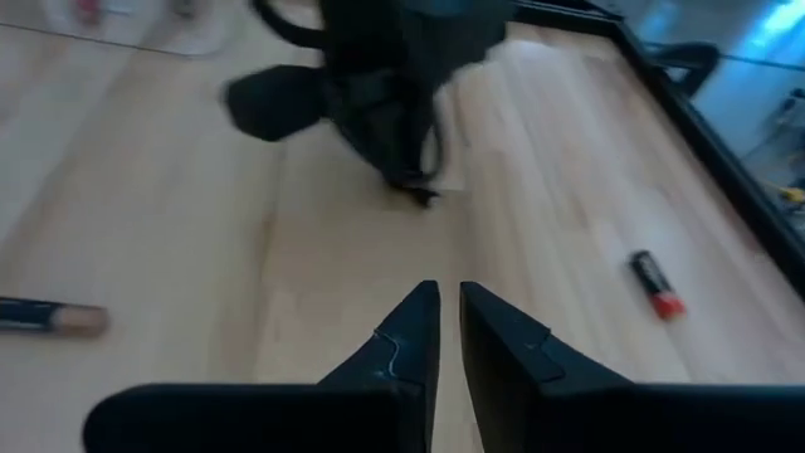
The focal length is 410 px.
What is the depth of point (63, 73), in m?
0.312
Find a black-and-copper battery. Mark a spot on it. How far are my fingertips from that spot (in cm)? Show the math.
Where the fingertips would meet: at (445, 299), depth ~ 10.9 cm
Black-and-copper battery: at (667, 302), depth ~ 26.5 cm
Ahead = object depth - fingertip depth = 26.5 - 10.9 = 15.6 cm
Right of the fingertips ~ 16.0 cm
Down from the fingertips ~ 2.9 cm
Straight-line distance = sqrt(ahead**2 + right**2 + down**2) = sqrt(15.6**2 + 16.0**2 + 2.9**2) = 22.5 cm
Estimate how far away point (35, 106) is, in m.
0.287
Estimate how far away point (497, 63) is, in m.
0.444
